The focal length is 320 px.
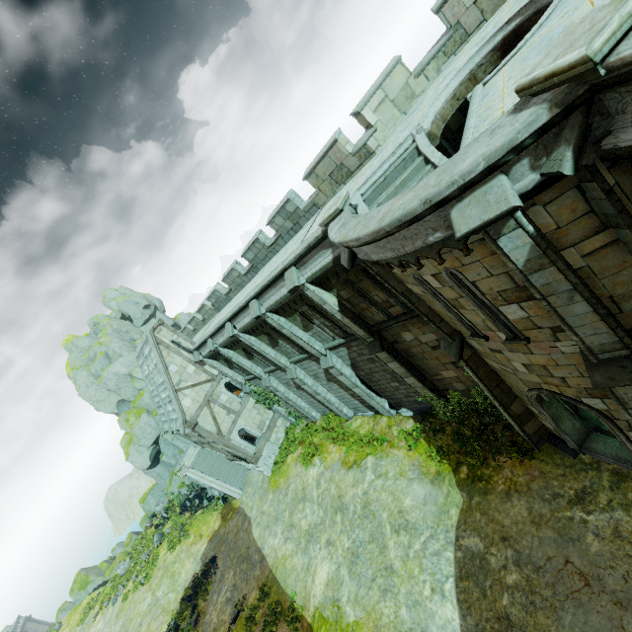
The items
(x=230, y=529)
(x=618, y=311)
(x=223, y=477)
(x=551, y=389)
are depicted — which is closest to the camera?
(x=618, y=311)

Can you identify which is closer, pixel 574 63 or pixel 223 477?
pixel 574 63

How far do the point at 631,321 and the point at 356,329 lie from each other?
28.2 ft

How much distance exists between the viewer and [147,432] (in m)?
33.9

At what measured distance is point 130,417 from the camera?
34.0 meters

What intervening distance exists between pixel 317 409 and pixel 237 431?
6.55 metres

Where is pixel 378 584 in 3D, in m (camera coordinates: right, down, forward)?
(2.43, 10.40, 12.26)

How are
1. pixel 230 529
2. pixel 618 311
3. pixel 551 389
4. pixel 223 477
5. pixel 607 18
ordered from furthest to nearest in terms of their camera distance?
pixel 223 477 → pixel 230 529 → pixel 551 389 → pixel 618 311 → pixel 607 18

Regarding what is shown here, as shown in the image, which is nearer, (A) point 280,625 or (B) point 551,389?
(B) point 551,389

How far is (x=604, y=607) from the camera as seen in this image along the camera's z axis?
7852mm

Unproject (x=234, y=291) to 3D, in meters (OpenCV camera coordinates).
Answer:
(-5.72, -1.70, 22.20)

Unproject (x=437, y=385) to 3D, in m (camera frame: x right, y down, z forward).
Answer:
(5.54, 3.17, 14.37)

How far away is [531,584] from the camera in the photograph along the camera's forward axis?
916cm

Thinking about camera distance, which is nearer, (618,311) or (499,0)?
(618,311)

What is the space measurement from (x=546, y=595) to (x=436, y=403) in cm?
668

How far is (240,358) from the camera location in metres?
21.3

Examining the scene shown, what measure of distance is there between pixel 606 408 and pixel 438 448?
7.83m

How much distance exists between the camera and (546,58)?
3586 mm

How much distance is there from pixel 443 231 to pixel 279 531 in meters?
21.0

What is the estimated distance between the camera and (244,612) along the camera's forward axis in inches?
700

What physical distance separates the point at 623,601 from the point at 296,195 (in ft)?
54.2

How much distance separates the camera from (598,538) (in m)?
8.71

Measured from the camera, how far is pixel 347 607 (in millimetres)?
12703
